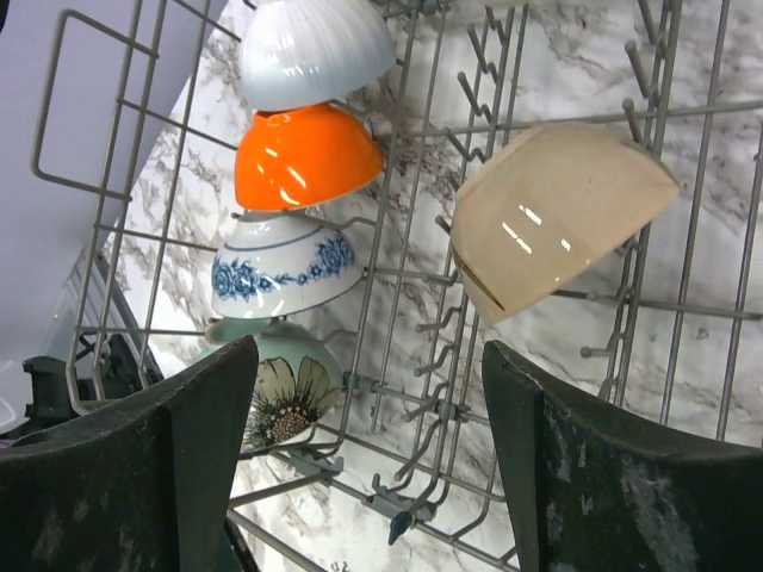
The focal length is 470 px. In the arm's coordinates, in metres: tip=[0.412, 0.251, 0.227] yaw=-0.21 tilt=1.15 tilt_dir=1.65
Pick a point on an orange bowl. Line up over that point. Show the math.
Orange bowl: pixel (303, 157)
Going straight down, the gripper lands at: (547, 364)
Error right in the picture ≈ -0.119 m
Error up in the picture ≈ 0.140 m
Picture right, in the arm's axes = (cos(yaw), sin(yaw)) = (cos(-0.21), sin(-0.21)) = (0.978, -0.208)
Picture up, in the arm's axes = (-sin(yaw), cos(yaw)) = (0.208, 0.978)
Move = error right × picture right + error up × picture up = -0.119 × (0.978, -0.208) + 0.140 × (0.208, 0.978) = (-0.087, 0.162) m
New position = tip + move = (0.412, 0.251) + (-0.087, 0.162) = (0.325, 0.413) m
Distance to move = √((-0.087)² + 0.162²) = 0.184 m
Lined up to begin with (within 0.02 m)? 0.184 ≥ 0.02, so no
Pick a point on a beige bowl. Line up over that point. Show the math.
Beige bowl: pixel (570, 190)
Going straight down, the gripper lands at: (547, 364)
Error right in the picture ≈ 0.051 m
Error up in the picture ≈ 0.067 m
Picture right, in the arm's axes = (cos(yaw), sin(yaw)) = (cos(-0.21), sin(-0.21)) = (0.978, -0.208)
Picture up, in the arm's axes = (-sin(yaw), cos(yaw)) = (0.208, 0.978)
Move = error right × picture right + error up × picture up = 0.051 × (0.978, -0.208) + 0.067 × (0.208, 0.978) = (0.064, 0.055) m
New position = tip + move = (0.412, 0.251) + (0.064, 0.055) = (0.476, 0.306) m
Distance to move = √(0.064² + 0.055²) = 0.084 m
Lined up to begin with (within 0.02 m)? 0.084 ≥ 0.02, so no
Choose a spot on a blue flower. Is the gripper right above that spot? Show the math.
Blue flower: pixel (223, 277)
Going straight down, the gripper lands at: (547, 364)
Error right in the picture ≈ -0.178 m
Error up in the picture ≈ 0.063 m
Picture right, in the arm's axes = (cos(yaw), sin(yaw)) = (cos(-0.21), sin(-0.21)) = (0.978, -0.208)
Picture up, in the arm's axes = (-sin(yaw), cos(yaw)) = (0.208, 0.978)
Move = error right × picture right + error up × picture up = -0.178 × (0.978, -0.208) + 0.063 × (0.208, 0.978) = (-0.161, 0.099) m
New position = tip + move = (0.412, 0.251) + (-0.161, 0.099) = (0.251, 0.350) m
Distance to move = √((-0.161)² + 0.099²) = 0.189 m
Lined up (within 0.02 m)? 0.189 ≥ 0.02, so no
